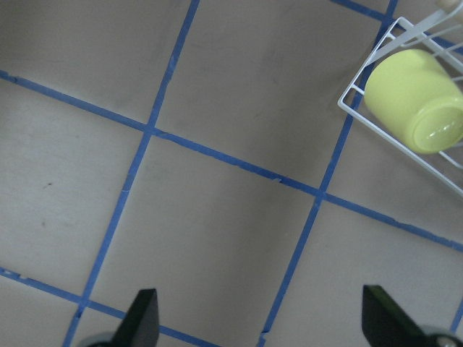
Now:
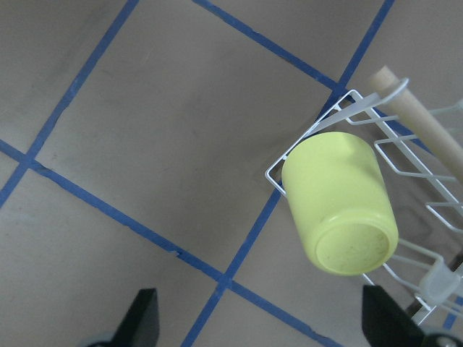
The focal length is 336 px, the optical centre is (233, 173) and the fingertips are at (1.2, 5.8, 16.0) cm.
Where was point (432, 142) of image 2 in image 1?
out of view
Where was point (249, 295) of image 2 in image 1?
[341, 202]
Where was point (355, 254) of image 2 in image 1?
[441, 133]
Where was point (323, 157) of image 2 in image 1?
[402, 69]
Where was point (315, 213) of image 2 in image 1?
[408, 110]
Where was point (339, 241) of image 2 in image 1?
[430, 125]
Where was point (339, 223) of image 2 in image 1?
[429, 110]
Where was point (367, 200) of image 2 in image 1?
[446, 90]
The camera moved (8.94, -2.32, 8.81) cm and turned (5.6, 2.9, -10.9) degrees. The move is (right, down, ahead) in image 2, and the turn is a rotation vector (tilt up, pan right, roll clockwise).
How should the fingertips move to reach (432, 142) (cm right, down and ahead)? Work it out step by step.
Same point in image 1: out of view, so can't triangulate
Estimated depth: about 19.4 cm
Right of the camera = (x - centre x) * depth / focal length = (432 - 233) * 19.4 / 336 = 11.5 cm
Down from the camera = (y - centre y) * depth / focal length = (142 - 173) * 19.4 / 336 = -1.8 cm
Offset = (right, down, depth) - fingertips = (11.5, -1.8, 19.4) - (1.2, 5.8, 16.0) = (10.3, -7.6, 3.4) cm
Would closing now pinch that exact spot? no
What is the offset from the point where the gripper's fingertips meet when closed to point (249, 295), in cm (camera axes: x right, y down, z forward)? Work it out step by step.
Same point in image 1: (341, 202)
Lens distortion: small
With the camera's turn undone = (341, 202) rotated by (-5.6, -2.9, 10.9) degrees = (314, 253)
Disparity in x = 314 - 249 = 65 px
Pixels from centre = 314 - 233 = 81 px
Depth = (focal length * move right - pixels from centre * move ahead) / disparity = (336 * 8.94 - 81 * 8.81) / 65 = (3003.84 - 713.61) / 65 = 2290.23 / 65 = 35.2 cm
Right of the camera = (x - centre x) * depth / focal length = (249 - 233) * 35.2 / 336 = 1.7 cm
Down from the camera = (y - centre y) * depth / focal length = (295 - 173) * 35.2 / 336 = 12.8 cm
Offset = (right, down, depth) - fingertips = (1.7, 12.8, 35.2) - (1.2, 5.8, 16.0) = (0.5, 7.0, 19.2) cm
Would closing now pinch that exact spot? no
